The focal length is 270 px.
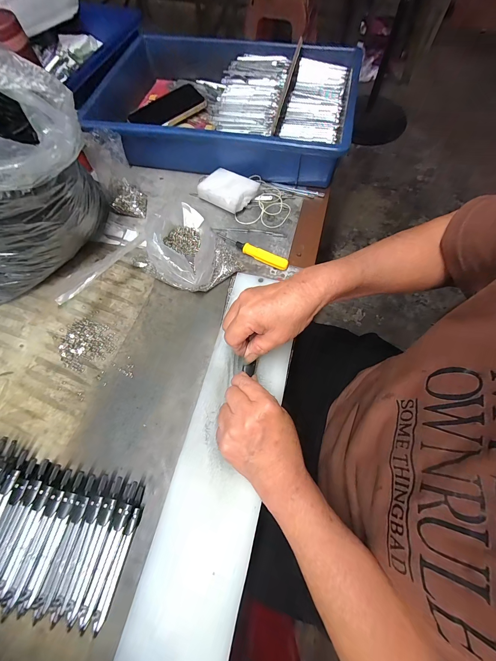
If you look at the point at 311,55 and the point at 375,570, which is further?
the point at 311,55

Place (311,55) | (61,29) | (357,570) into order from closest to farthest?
(357,570)
(311,55)
(61,29)

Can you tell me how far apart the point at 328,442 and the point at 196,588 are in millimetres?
207

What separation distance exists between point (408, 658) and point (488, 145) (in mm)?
1753

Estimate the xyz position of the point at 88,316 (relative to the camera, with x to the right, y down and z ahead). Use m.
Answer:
(-0.217, -0.019, 0.367)

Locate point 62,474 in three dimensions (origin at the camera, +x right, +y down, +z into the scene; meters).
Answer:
(-0.191, 0.149, 0.279)

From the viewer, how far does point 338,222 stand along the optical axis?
121.4cm

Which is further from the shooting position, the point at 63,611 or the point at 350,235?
the point at 350,235

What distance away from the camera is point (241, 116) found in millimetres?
472

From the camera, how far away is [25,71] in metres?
0.274

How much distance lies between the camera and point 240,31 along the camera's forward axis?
1.725m

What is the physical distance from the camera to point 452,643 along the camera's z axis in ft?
0.532

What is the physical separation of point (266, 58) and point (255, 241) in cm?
36.5

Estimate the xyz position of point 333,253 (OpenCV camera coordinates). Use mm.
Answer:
(368, -331, 1168)

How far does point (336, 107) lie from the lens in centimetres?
44.2

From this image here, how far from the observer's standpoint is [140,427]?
30.9cm

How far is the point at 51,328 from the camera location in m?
0.361

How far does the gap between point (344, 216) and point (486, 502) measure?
126.2 centimetres

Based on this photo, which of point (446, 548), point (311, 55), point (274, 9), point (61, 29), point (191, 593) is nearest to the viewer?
point (446, 548)

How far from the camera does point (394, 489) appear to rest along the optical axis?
0.735 feet

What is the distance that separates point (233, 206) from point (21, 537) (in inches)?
17.95

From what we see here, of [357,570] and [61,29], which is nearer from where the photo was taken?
[357,570]

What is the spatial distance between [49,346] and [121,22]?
74.8 centimetres
